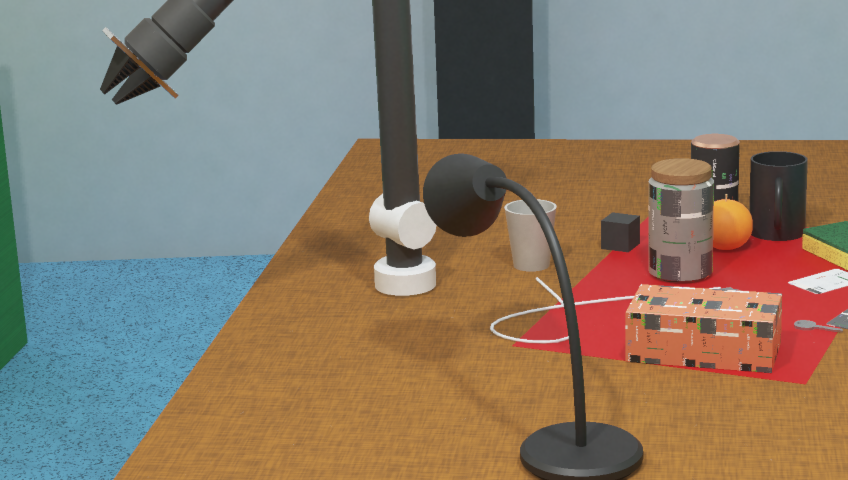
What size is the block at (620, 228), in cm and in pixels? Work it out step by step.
True size ≈ 5.2 cm
Endpoints: (620, 213), (620, 251)
Size in pixels = 251 − 213 = 38 px
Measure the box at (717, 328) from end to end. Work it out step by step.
True size ≈ 17.1 cm
Endpoints: (626, 323), (780, 333)
Size in pixels = √((780 − 626)² + (333 − 323)²) = 154 px
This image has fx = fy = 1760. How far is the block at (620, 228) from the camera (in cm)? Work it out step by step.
Distance = focal length × true size ÷ size in pixels = 1760 × 5.2 ÷ 38 = 240.8 cm
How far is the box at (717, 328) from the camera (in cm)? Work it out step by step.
Distance = focal length × true size ÷ size in pixels = 1760 × 17.1 ÷ 154 = 195.4 cm
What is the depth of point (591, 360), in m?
2.009
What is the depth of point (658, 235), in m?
2.230
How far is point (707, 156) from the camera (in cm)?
241.2
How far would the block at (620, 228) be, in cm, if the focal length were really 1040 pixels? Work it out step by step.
Distance = focal length × true size ÷ size in pixels = 1040 × 5.2 ÷ 38 = 142.3 cm
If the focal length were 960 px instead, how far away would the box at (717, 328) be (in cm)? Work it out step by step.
Distance = focal length × true size ÷ size in pixels = 960 × 17.1 ÷ 154 = 106.6 cm
